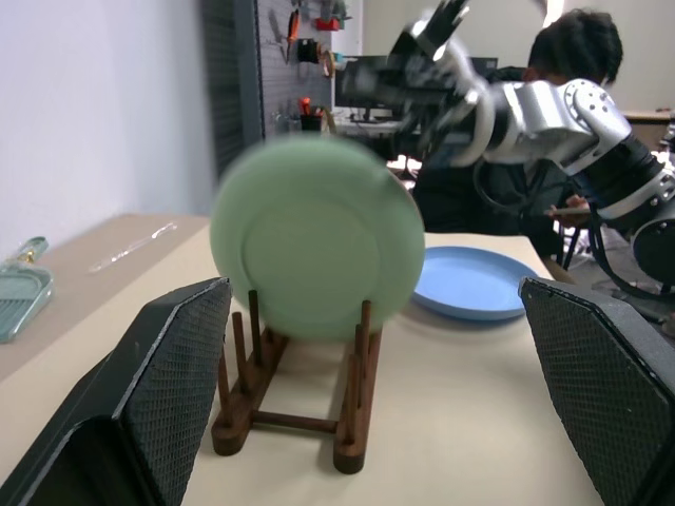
From where this photo was taken, how far away is the person? Answer in inches. Reply in plain English.
Answer: The camera is 35.8 inches from the person.
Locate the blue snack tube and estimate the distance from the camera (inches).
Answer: There isn't a blue snack tube in this view.
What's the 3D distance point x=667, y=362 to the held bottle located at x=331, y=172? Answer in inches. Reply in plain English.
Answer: I don't see the held bottle anywhere in the frame.
